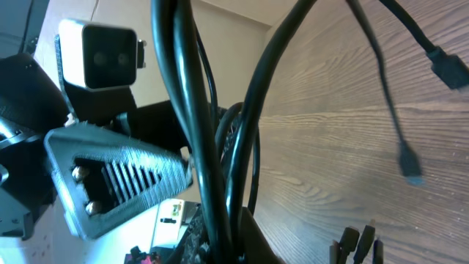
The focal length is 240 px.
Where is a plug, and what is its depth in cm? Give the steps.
Position in the image: (409, 163)
Edge pixels: (402, 141), (416, 185)
Span in pixels = √((416 − 402)² + (185 − 141)²) = 46 px
Physical span ≈ 6.0 cm
Distance = focal length × physical span ÷ span in pixels = 240 × 6.0 ÷ 46 = 31.3 cm
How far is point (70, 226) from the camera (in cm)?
13.0
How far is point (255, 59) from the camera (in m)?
1.02
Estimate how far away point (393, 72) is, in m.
0.37
